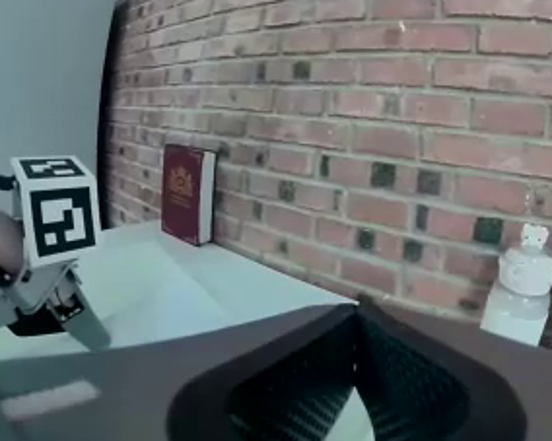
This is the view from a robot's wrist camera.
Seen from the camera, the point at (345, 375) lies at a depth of 0.107 metres.
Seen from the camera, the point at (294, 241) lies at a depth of 0.582 metres.
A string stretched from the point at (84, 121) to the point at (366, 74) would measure 0.935 metres.
